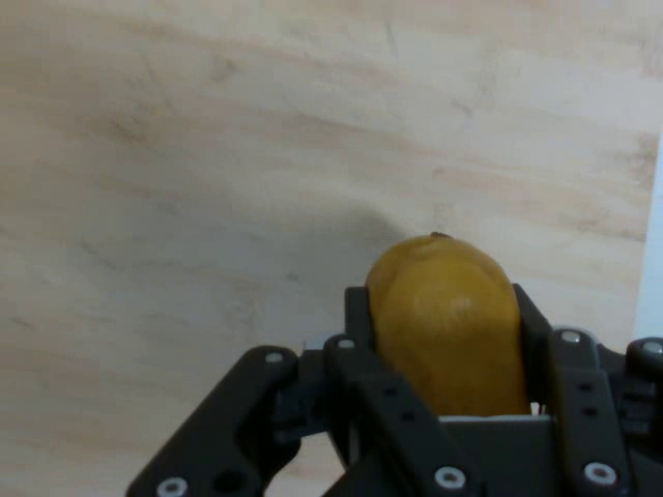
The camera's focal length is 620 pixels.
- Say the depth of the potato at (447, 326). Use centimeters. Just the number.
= 16.0
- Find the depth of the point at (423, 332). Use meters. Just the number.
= 0.160
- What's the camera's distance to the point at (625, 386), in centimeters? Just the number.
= 14.3
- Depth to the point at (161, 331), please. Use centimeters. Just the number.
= 25.2
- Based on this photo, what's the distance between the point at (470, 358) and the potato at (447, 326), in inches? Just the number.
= 0.4
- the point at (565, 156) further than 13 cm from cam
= Yes.
